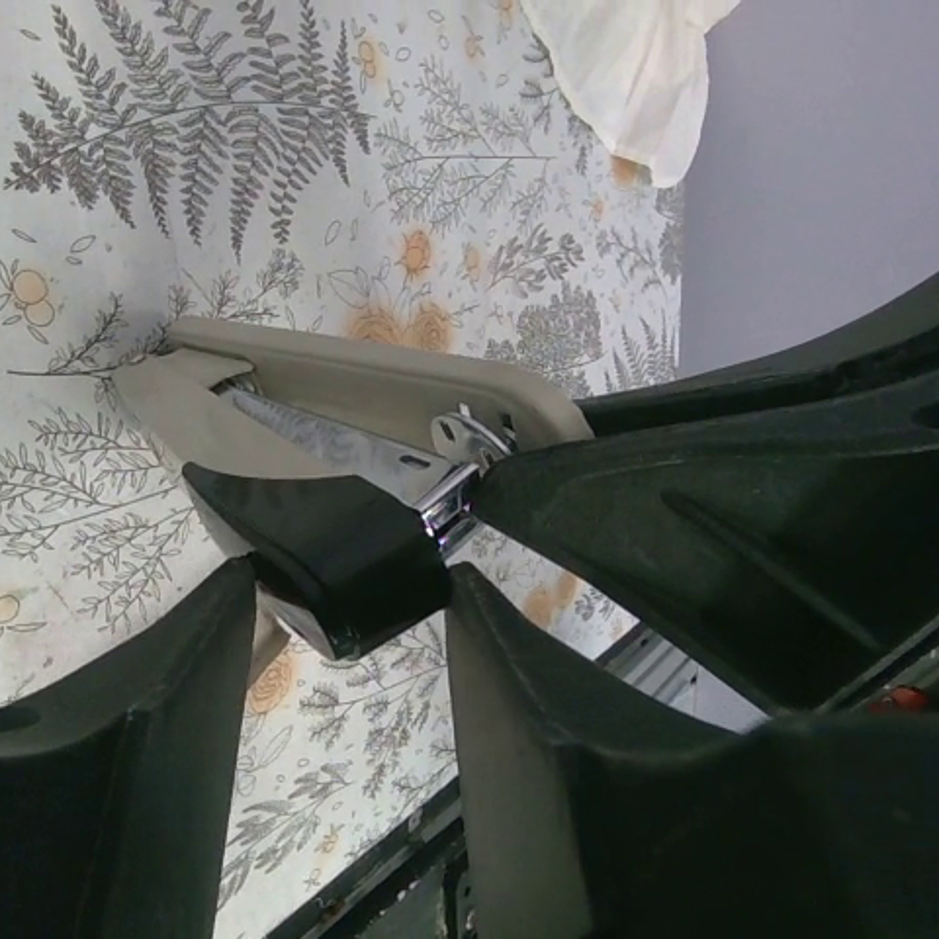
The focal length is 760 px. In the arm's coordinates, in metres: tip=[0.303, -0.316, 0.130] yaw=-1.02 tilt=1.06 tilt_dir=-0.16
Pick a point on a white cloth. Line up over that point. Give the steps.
White cloth: at (626, 57)
Where the gripper would land: (345, 574)
Error right in the image ≈ 0.357 m
Error up in the image ≈ 0.222 m
Image right, in the arm's axes = (cos(yaw), sin(yaw)) = (cos(-1.02), sin(-1.02)) = (0.523, -0.852)
Image up, in the arm's axes = (-sin(yaw), cos(yaw)) = (0.852, 0.523)
Move = error right × image right + error up × image up = 0.357 × (0.523, -0.852) + 0.222 × (0.852, 0.523) = (0.376, -0.188) m
Goal = tip + move = (0.303, -0.316) + (0.376, -0.188) = (0.679, -0.504) m
Length of the move = √(0.376² + (-0.188)²) = 0.420 m
Lined up already (within 0.02 m)? 0.420 ≥ 0.02, so no
